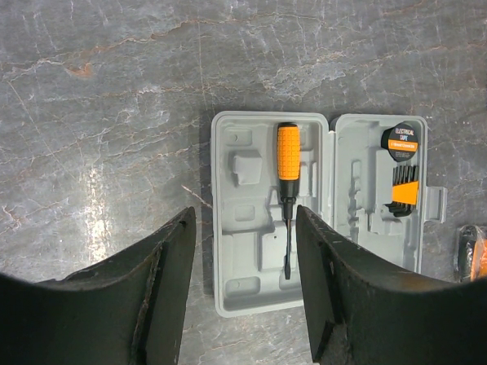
[INFO] tool tip to the case @ (347, 170) (millimeters): 238
[INFO] fingers to the screwdriver @ (289, 142) forward along the gripper's axis (millimeters): 147
[INFO] the screwdriver @ (289, 142) offset left or right of the fingertips (millimeters; positive means right): +41
